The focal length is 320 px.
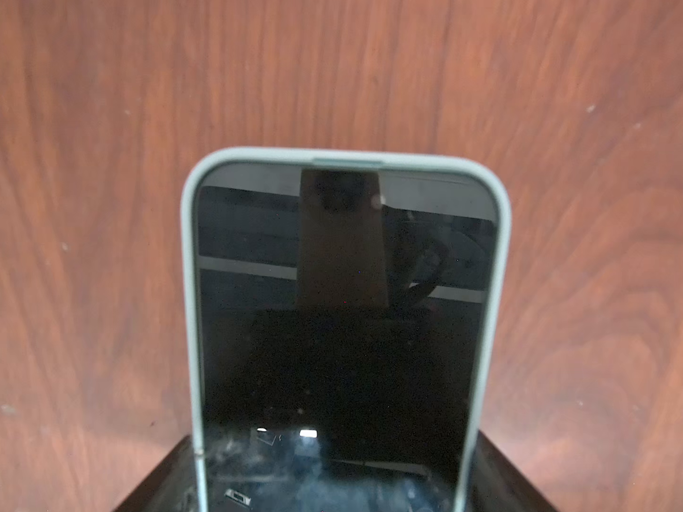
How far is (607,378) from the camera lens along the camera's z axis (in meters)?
0.093

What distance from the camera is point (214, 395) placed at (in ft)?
0.260

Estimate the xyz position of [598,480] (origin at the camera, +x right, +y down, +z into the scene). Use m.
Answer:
(0.080, 0.065, 0.100)

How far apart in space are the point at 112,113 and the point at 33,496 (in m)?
0.115

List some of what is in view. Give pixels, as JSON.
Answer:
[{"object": "phone", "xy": [343, 344]}]

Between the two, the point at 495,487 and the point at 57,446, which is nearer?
the point at 495,487

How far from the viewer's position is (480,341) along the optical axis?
0.078 metres

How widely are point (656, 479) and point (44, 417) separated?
0.188 m

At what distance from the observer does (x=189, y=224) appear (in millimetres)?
71

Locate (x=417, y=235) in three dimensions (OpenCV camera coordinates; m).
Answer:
(0.017, -0.004, 0.073)

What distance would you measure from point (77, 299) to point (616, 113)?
146 mm

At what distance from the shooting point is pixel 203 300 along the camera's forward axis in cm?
7.5

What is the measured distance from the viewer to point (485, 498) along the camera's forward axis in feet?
0.256

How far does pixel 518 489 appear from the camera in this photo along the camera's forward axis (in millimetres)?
69

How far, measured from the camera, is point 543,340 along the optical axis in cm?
9.0

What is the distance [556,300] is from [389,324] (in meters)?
0.048

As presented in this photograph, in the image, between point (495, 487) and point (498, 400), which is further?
point (498, 400)
